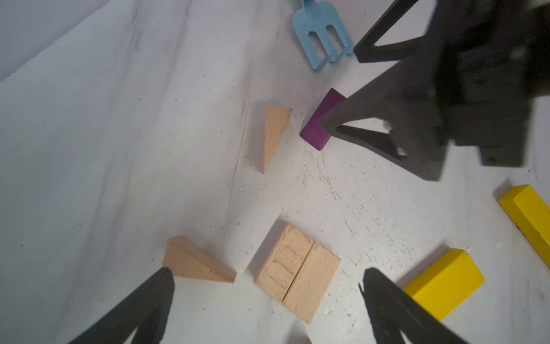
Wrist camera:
Input: 7.3 centimeters of clearance, enough for the pale wood block located at (302, 300)? True or false?
Output: True.
Input: I want to know how far the pale wood block located at (302, 300) is from the blue fork located at (318, 16). [centimetres]
Output: The distance of the pale wood block located at (302, 300) from the blue fork located at (318, 16) is about 30.3 centimeters.
